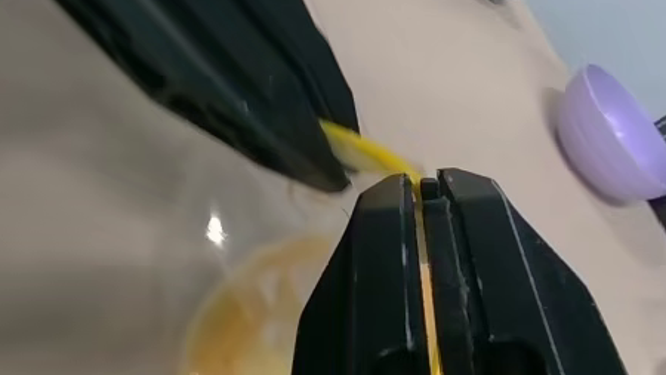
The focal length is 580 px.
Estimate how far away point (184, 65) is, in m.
0.105
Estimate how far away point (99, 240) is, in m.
0.183
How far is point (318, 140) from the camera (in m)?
0.120
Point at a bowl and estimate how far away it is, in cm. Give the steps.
Location: (614, 145)
Edges: (567, 88), (656, 197)
Apparent span = √((656 − 567)² + (197 − 88)²) = 141 px
Actual span ≈ 11.4 cm
Depth = focal length × actual span / apparent span = 580 × 11.4 / 141 = 46.9 cm
